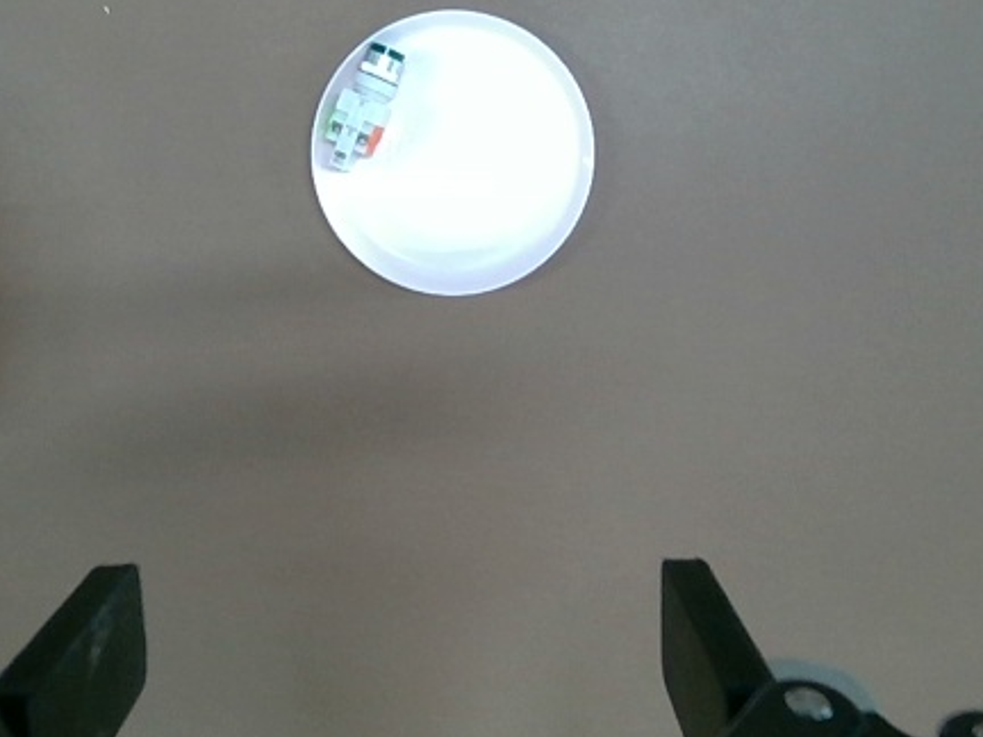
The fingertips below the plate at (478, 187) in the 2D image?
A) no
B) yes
B
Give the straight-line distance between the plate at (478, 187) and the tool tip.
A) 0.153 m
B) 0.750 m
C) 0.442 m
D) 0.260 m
C
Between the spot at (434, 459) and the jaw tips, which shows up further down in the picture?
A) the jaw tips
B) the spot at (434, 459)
A
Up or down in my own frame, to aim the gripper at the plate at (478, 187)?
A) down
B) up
B
